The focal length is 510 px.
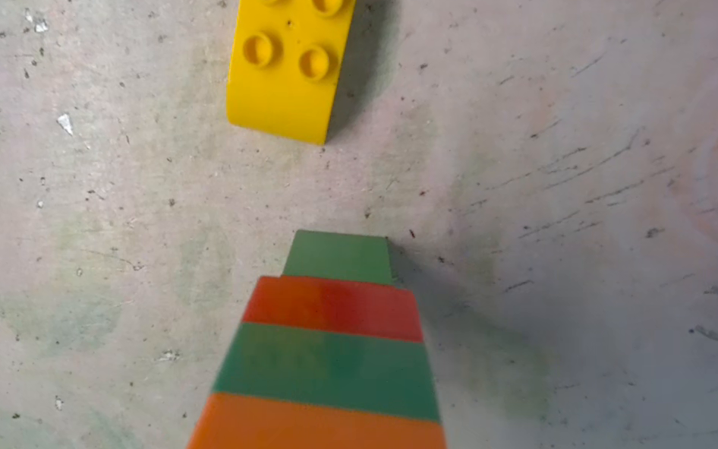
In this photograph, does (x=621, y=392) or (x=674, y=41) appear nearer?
(x=674, y=41)

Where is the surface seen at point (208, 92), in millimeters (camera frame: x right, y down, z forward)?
(-52, -42, 170)

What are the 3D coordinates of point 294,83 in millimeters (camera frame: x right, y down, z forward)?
(-20, -39, 152)

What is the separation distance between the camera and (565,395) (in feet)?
0.680

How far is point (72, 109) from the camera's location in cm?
16.9

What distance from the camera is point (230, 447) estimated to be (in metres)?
0.065

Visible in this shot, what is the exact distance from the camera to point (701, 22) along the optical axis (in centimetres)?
17.1

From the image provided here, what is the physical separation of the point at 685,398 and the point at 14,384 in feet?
0.878

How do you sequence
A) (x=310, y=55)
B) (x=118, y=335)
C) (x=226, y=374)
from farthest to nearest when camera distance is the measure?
(x=118, y=335), (x=310, y=55), (x=226, y=374)

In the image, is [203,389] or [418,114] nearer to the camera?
[418,114]

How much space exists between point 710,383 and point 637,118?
97 millimetres

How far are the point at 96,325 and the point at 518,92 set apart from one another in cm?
17.5

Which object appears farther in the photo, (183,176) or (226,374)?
(183,176)

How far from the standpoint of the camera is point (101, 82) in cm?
16.7

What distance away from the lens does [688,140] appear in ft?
0.596

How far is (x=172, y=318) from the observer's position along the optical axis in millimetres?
193

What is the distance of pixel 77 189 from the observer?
177mm

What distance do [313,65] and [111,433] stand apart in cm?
17.0

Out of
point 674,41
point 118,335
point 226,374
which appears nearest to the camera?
point 226,374

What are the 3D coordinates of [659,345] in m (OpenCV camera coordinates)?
(0.104, 0.040, 0.202)

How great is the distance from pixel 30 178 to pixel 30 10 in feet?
0.182

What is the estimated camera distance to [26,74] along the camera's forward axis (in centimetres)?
16.5

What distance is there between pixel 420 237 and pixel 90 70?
0.416 ft
